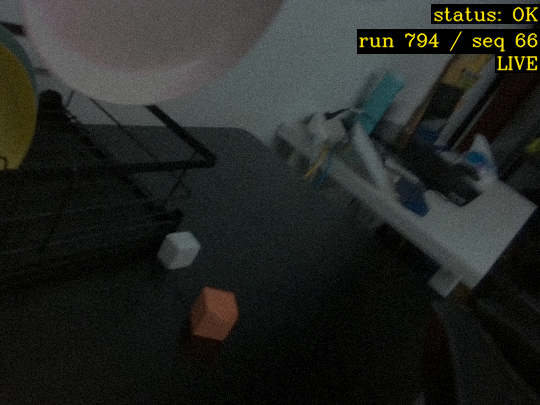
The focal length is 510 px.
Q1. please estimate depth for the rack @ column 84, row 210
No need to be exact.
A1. about 0.61 meters

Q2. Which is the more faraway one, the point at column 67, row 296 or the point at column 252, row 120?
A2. the point at column 252, row 120

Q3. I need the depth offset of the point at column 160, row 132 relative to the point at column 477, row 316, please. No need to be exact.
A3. about 0.84 meters

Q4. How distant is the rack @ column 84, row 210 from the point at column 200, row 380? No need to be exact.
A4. about 0.25 meters

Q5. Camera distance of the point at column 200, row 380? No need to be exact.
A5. about 0.49 meters

